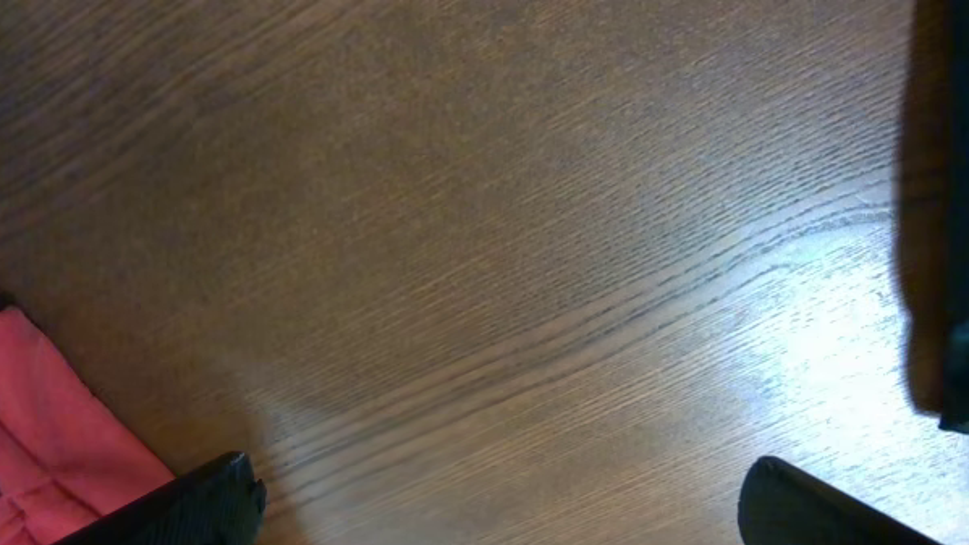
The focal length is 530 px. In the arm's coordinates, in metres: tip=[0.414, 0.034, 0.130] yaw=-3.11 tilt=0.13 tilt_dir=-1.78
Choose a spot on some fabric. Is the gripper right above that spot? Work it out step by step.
Fabric: pixel (70, 466)
Spot straight below the gripper: (490, 275)
Error right in the picture ~ -0.170 m
Error up in the picture ~ -0.070 m
Picture right, in the arm's axes = (cos(yaw), sin(yaw)) = (cos(-3.11), sin(-3.11)) = (-1.000, -0.032)
Picture up, in the arm's axes = (-sin(yaw), cos(yaw)) = (0.032, -1.000)
Move = error right * picture right + error up * picture up = -0.170 * (-1.000, -0.032) + (-0.070) * (0.032, -1.000) = (0.168, 0.075) m
Target = tip + move = (0.414, 0.034) + (0.168, 0.075) = (0.582, 0.109) m
Length of the move = sqrt(0.168**2 + 0.075**2) = 0.184 m
Lined up (within 0.02 m)? 0.184 >= 0.02, so no
